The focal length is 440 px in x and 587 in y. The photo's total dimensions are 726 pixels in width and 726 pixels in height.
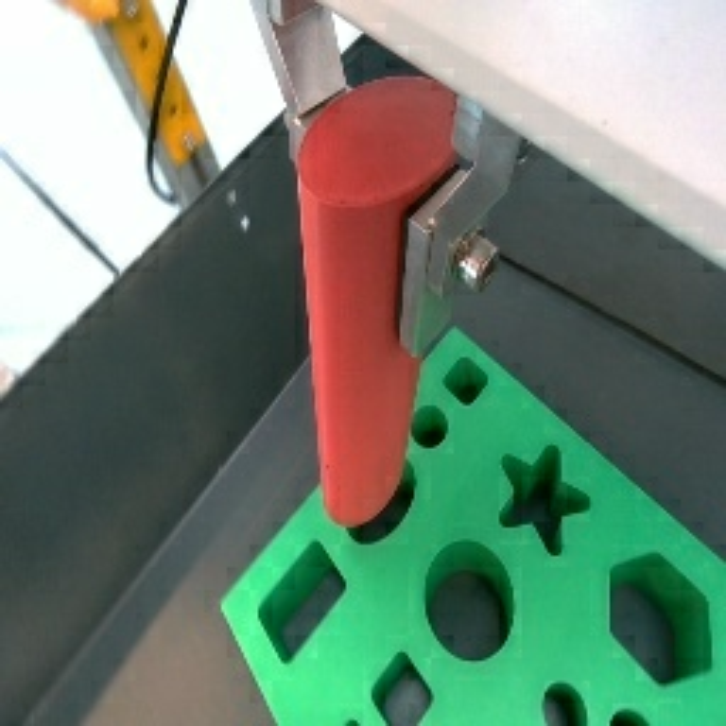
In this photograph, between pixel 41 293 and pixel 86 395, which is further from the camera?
pixel 41 293

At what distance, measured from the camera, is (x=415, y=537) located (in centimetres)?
28.6

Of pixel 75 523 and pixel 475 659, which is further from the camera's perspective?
pixel 75 523

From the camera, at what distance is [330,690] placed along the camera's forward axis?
0.257 metres

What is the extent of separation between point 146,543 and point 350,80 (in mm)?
344

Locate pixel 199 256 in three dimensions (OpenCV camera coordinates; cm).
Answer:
(-12.0, -6.2, 34.2)

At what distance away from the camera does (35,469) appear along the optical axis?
298 millimetres

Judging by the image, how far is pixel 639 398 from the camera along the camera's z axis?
0.349 m

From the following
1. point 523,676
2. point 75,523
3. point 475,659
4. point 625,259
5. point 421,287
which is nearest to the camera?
point 421,287

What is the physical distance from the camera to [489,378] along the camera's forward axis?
1.072 feet

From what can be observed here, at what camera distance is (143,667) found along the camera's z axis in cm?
33.2

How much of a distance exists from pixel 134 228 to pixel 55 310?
0.078 metres

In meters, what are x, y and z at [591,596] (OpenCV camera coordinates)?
(0.136, 0.101, 0.252)

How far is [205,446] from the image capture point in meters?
0.380

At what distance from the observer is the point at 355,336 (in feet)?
0.464

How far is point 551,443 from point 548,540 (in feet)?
0.182

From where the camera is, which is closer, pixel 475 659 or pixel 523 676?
pixel 523 676

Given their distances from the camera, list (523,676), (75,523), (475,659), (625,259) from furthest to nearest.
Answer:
(625,259), (75,523), (475,659), (523,676)

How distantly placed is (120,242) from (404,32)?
348 millimetres

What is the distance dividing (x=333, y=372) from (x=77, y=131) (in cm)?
29.7

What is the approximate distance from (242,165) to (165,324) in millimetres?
111

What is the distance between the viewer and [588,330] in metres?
0.384

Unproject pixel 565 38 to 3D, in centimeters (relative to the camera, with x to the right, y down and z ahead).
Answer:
(3.2, -3.8, 6.7)
